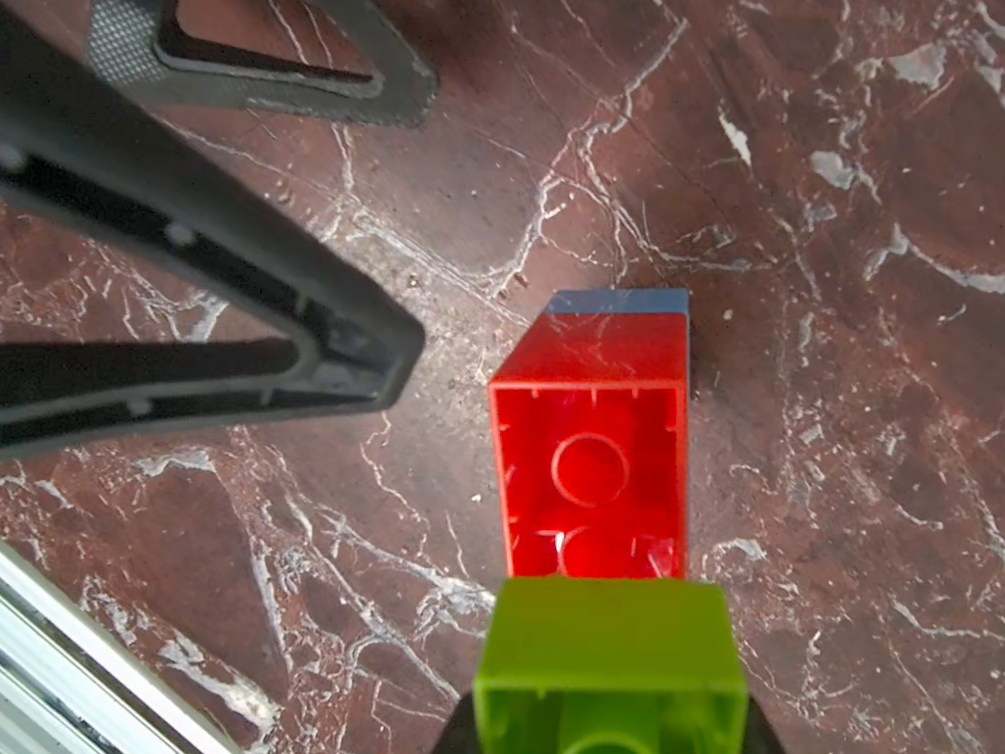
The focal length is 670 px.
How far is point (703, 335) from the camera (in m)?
0.205
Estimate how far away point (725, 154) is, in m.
0.189
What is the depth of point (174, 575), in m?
0.258
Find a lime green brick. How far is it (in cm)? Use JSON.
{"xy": [609, 688], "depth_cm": 7.8}
